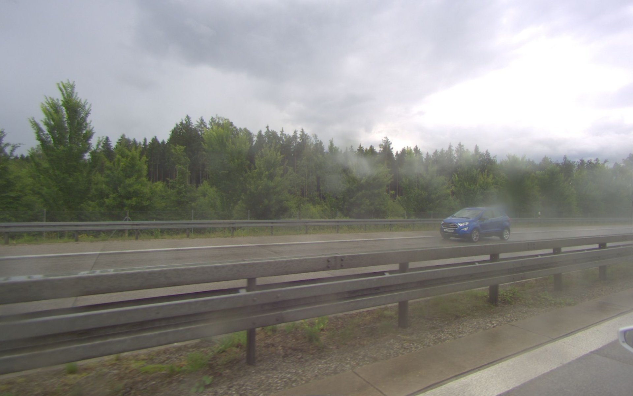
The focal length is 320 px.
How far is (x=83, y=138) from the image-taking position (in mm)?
15829

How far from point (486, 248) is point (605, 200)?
53.6 meters

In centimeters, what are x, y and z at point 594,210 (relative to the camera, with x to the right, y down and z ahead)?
(3472, 117, 4090)

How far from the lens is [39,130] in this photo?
46.4ft

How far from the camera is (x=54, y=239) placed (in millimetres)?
12110

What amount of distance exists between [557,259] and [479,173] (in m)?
28.4

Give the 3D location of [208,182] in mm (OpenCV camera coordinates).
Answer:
(-6209, -985, 18324)

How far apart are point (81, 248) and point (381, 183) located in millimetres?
17976

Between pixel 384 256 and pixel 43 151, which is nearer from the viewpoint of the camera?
pixel 384 256

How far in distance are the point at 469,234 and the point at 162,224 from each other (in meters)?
14.5

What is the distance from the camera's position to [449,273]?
13.7ft

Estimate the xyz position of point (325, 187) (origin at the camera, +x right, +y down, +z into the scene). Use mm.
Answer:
(496, -862, 22610)

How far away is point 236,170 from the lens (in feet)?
60.7

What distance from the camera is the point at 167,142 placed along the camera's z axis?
17.4 m

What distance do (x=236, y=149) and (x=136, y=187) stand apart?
5494 mm

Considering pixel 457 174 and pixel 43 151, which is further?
pixel 457 174

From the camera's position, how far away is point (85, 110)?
1554cm

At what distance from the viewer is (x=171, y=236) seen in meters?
13.8

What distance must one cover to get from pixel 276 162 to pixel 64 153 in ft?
34.5

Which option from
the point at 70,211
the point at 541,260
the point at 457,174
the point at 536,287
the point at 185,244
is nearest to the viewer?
the point at 541,260

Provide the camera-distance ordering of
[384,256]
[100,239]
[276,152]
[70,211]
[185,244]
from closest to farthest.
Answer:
[384,256], [185,244], [100,239], [70,211], [276,152]

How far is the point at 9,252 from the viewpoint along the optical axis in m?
9.22

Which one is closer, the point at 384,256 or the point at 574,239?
the point at 384,256
